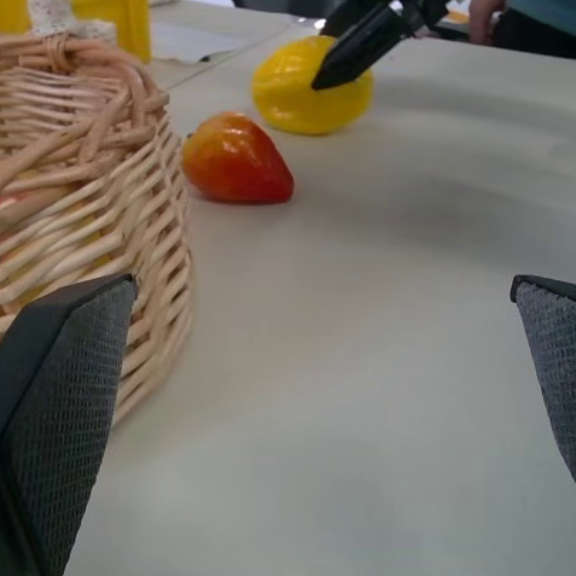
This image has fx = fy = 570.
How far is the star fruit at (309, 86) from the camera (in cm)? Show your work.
True size ≈ 7.6 cm
Edge pixels: (278, 48), (343, 129)
Apparent size = √((343 - 278)² + (129 - 48)²) = 104 px
Depth = focal length × true size / apparent size = 570 × 7.6 / 104 = 41.7 cm
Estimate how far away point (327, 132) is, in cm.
43.5
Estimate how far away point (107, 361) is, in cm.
9.0
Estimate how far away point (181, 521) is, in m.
0.17
